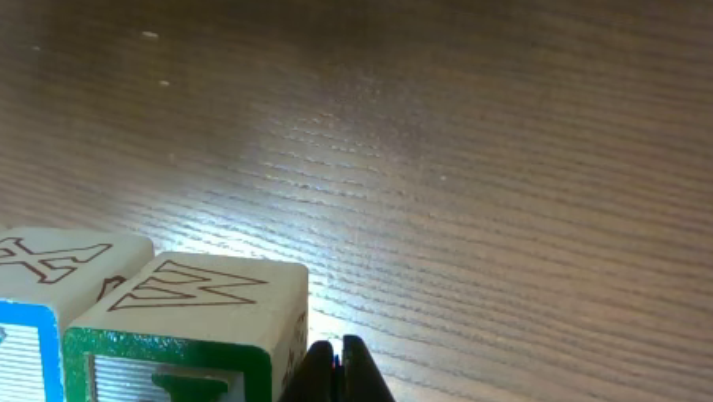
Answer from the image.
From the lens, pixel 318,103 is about 18 centimetres away.
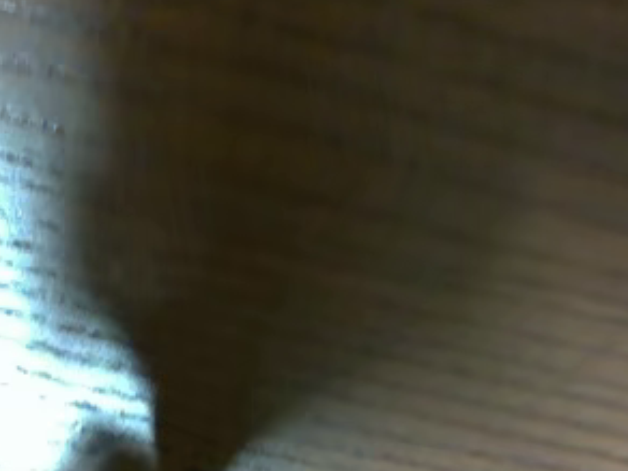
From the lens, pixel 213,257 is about 9 centimetres away.
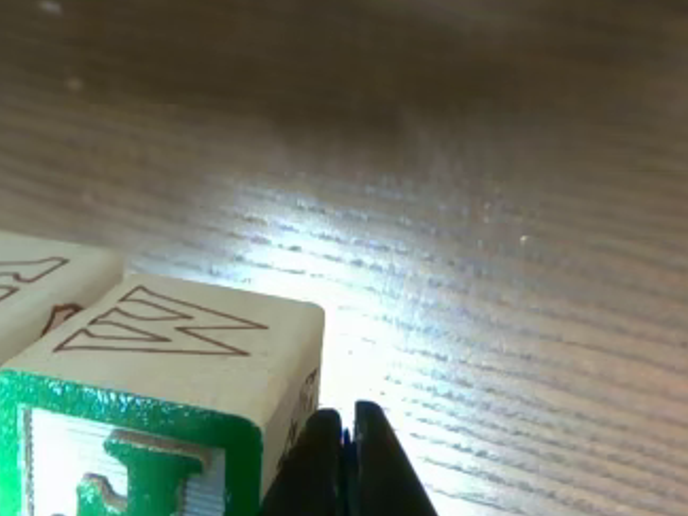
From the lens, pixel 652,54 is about 13 centimetres away.
